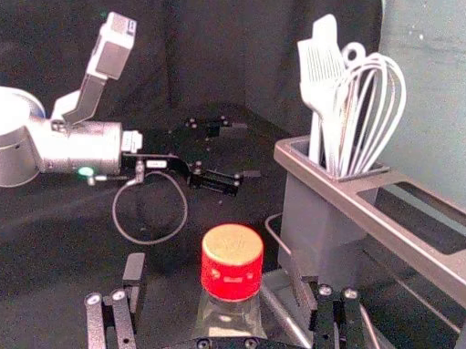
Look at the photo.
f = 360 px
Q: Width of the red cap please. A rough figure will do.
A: 0.03m
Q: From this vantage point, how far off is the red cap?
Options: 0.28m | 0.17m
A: 0.17m
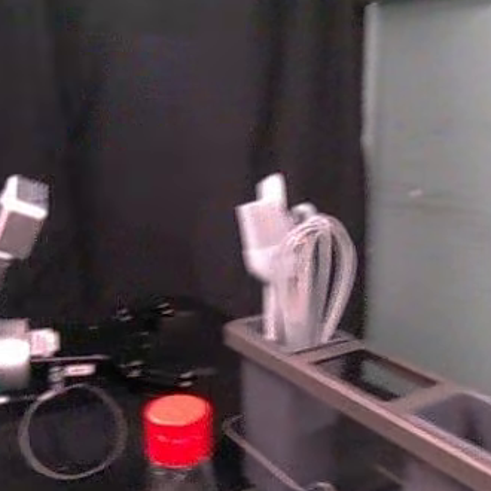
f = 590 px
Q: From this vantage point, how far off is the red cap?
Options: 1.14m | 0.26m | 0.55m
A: 0.26m
